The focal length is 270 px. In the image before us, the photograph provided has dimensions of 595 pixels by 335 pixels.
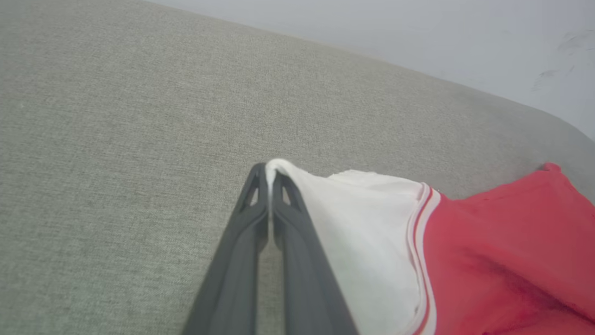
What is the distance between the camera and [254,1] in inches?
20.78

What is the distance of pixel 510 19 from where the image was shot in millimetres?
582

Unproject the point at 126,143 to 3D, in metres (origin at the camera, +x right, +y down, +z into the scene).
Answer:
(-0.128, -0.018, 0.189)

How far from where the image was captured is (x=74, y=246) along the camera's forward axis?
14.4cm

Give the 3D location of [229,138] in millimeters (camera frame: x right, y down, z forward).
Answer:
(-58, -25, 222)

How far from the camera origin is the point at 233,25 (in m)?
0.38

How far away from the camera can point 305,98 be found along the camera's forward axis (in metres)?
0.29

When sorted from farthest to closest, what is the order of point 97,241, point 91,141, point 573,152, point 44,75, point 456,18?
point 456,18
point 573,152
point 44,75
point 91,141
point 97,241

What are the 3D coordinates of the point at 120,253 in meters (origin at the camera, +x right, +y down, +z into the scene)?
(-0.103, 0.050, 0.150)

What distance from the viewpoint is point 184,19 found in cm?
34.6

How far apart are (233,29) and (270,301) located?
35.6 cm

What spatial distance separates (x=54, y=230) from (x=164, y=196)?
6.3 cm

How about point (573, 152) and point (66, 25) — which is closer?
point (66, 25)

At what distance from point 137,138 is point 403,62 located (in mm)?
645

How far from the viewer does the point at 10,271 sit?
128 mm

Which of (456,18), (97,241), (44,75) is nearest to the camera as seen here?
(97,241)

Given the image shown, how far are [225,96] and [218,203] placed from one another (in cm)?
11.7

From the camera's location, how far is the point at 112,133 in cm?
19.1

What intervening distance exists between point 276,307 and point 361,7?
23.33 inches

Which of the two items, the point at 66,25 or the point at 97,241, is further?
the point at 66,25

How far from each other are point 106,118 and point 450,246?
0.942 feet

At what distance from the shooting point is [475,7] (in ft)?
1.83

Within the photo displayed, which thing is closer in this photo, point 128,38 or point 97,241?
point 97,241
